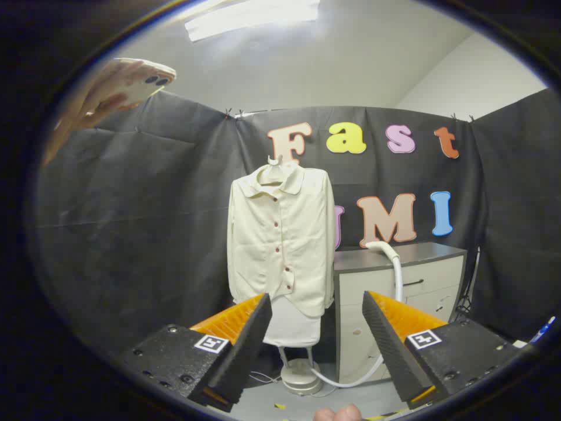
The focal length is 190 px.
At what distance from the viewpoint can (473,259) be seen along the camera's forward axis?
2.451ft

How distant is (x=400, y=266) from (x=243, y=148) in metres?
1.08

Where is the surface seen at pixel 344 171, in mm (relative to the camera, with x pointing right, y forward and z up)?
(344, 993, 250)

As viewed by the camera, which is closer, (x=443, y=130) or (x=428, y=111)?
(x=443, y=130)

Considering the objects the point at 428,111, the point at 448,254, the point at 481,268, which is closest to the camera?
the point at 448,254

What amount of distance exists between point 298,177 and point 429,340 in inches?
27.13

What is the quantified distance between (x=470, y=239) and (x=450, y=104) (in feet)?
4.39

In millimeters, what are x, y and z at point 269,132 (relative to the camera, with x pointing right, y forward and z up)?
(-92, 1105, 553)

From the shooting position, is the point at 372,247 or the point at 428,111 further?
the point at 428,111

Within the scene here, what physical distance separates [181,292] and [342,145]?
1.19 metres

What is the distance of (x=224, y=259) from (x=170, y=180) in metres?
0.49

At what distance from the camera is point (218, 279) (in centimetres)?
81.7

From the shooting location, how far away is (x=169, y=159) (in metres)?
0.76

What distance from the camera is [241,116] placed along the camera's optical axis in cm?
116.1

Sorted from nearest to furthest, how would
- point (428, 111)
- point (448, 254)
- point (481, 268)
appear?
point (448, 254), point (481, 268), point (428, 111)

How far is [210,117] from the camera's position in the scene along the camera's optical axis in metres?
1.00

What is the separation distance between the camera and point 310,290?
0.61 meters

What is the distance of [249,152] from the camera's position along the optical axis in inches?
43.87

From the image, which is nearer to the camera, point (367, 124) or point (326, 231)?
point (326, 231)

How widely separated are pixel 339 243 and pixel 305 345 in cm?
63.8

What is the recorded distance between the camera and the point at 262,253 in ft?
2.27

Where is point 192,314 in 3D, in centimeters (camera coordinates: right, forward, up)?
(-42.2, 66.2, -50.6)

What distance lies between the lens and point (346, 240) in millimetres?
985
